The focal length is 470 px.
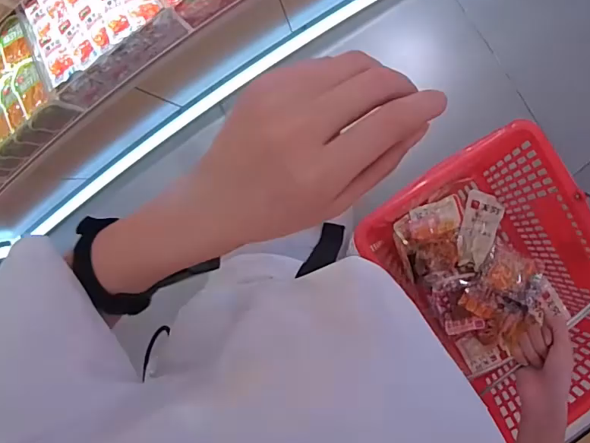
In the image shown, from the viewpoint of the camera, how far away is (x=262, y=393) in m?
0.226

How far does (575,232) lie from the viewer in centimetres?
64.7

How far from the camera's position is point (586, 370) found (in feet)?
2.233

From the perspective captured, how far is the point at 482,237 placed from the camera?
0.864m

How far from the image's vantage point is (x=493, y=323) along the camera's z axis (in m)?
0.853

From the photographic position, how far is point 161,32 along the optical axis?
30.27 inches

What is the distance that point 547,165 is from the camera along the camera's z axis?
2.072ft

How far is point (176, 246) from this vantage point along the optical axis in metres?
0.263

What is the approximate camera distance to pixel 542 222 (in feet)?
2.424

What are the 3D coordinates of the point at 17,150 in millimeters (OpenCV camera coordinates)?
(-577, -115, 833)
